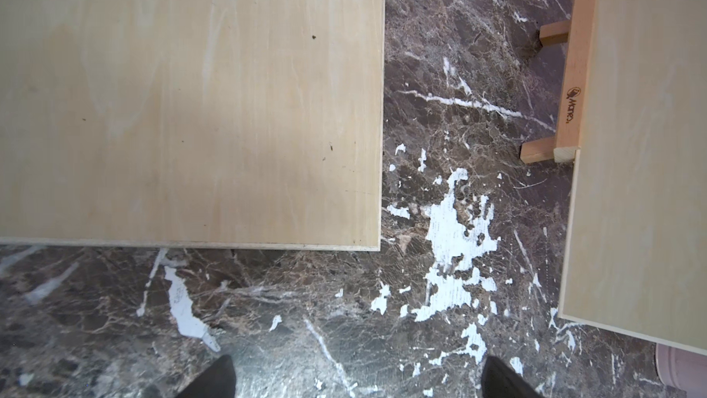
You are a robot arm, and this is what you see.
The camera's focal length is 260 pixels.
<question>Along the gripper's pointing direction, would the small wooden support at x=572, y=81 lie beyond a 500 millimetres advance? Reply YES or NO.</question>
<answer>NO.</answer>
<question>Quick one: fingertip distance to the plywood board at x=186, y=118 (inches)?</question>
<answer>6.0 inches.</answer>
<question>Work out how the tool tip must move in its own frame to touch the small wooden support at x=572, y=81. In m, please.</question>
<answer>0.218 metres right, 0.087 metres up and 0.234 metres forward.</answer>
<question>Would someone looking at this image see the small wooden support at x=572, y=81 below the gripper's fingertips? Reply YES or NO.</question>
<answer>NO.</answer>
